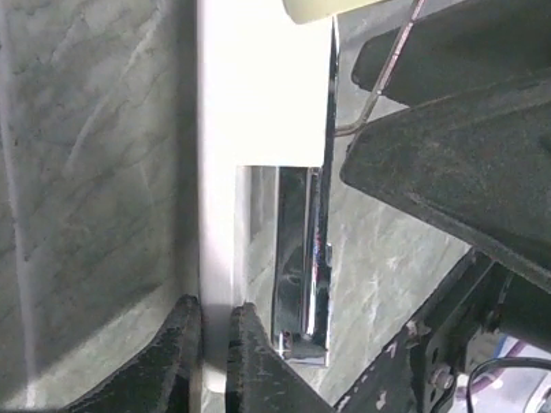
**What depth would a depth sensor at the camera report for the point at column 321, row 145? Report lengths in m. Just the number.**
0.13

**What depth would a depth sensor at the camera report for the point at column 421, row 49? Report lengths in m. Just the number.**
0.17

**What depth would a depth sensor at the camera report for the point at column 451, row 80? Report lengths in m. Just the number.**
0.17

**What depth would a depth sensor at the camera report for the point at column 409, row 271? Report lengths in m. Just the number.**
0.28

**What depth would a depth sensor at the camera report for the point at column 183, row 54? Report lengths in m. Just the number.**
0.14

